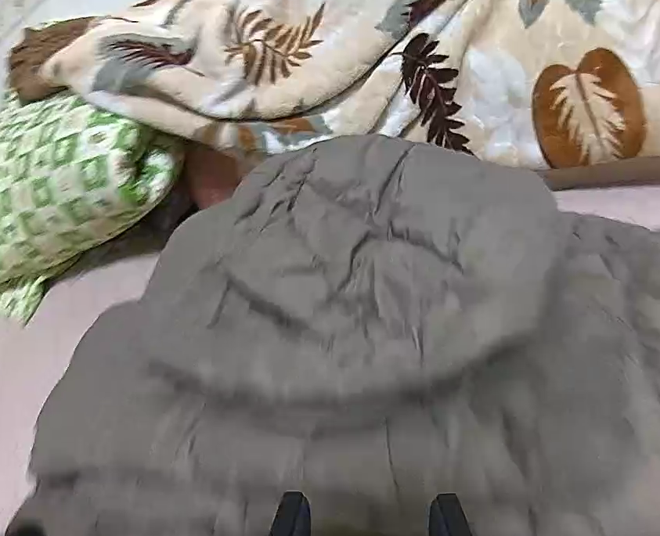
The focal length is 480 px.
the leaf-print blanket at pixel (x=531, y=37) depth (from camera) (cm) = 39.5
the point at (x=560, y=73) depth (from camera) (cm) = 38.7
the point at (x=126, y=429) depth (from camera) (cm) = 24.5
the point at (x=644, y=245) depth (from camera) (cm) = 23.8
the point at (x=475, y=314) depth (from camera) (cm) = 20.7
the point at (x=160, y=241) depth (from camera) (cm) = 62.4
